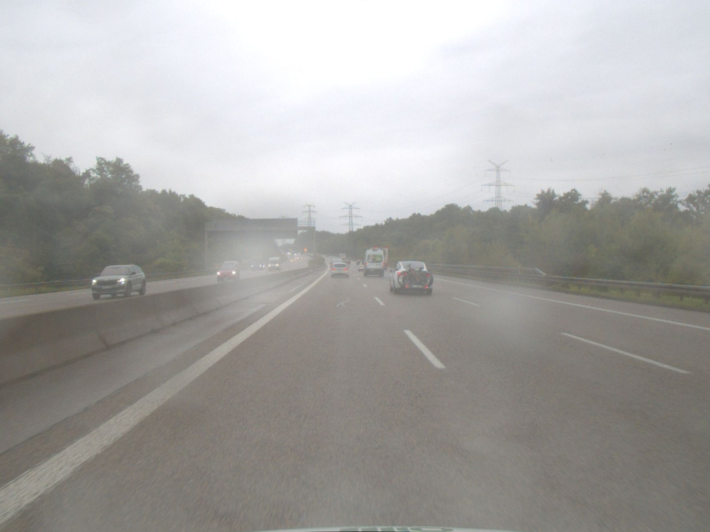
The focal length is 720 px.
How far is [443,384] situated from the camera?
29.4 ft

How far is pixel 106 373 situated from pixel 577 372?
21.6ft

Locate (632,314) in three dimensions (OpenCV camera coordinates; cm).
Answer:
(833, 139, 2149)

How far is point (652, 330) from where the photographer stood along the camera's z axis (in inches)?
645

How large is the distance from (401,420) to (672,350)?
761cm

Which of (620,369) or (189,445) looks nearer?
(189,445)

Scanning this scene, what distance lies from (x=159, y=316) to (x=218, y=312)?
5873 mm

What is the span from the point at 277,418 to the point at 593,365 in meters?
5.84

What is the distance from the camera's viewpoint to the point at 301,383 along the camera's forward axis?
918 cm

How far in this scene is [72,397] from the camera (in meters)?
8.24

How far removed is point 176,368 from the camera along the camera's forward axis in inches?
414

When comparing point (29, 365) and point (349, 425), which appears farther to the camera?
point (29, 365)

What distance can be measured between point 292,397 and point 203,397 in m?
1.03

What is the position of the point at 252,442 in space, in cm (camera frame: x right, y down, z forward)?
(-88, 144, 617)

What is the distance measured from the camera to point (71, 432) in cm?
647

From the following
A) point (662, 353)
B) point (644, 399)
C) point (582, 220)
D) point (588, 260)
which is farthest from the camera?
point (582, 220)

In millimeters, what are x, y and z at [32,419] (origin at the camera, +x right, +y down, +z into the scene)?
(-3170, 1433, 7059)

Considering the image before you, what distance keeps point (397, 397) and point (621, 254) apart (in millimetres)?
42314

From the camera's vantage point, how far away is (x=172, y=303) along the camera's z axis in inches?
729

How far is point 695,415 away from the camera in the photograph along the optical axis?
7.27 meters

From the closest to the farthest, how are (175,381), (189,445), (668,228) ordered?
1. (189,445)
2. (175,381)
3. (668,228)

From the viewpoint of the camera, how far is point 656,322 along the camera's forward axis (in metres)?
18.6

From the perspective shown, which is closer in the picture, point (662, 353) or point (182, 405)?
point (182, 405)
